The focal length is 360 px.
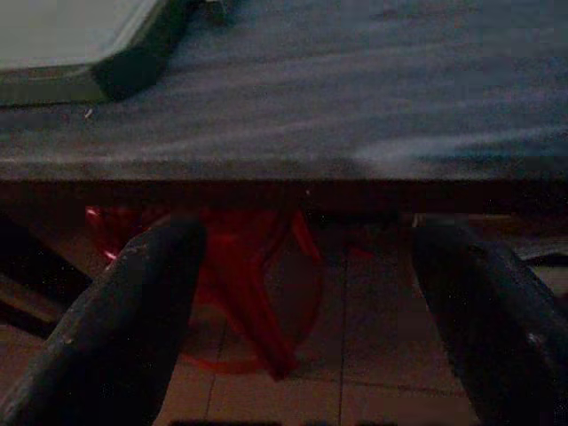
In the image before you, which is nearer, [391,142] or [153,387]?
[153,387]

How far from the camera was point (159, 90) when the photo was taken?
0.220m

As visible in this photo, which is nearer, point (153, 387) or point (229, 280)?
point (153, 387)

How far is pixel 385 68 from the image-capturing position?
7.85 inches

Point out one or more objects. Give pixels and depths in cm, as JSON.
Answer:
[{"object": "red stool", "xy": [258, 292], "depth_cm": 53.7}]

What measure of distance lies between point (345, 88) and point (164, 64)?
121 mm

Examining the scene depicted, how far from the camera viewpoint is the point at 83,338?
0.182 feet

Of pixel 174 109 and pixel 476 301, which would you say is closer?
pixel 476 301

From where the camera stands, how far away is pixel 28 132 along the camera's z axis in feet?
0.717

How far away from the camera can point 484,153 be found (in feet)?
0.527

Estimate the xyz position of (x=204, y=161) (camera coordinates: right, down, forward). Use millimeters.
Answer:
(-43, -27, 186)

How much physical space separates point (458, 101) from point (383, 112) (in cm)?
3.7

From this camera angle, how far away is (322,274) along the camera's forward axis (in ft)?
2.804

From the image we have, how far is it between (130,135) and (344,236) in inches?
28.61

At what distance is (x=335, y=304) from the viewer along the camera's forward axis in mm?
830

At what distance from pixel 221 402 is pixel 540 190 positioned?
75.1 cm

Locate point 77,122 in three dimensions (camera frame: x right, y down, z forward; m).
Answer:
(-0.127, -0.055, 0.215)

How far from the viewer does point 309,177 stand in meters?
0.184
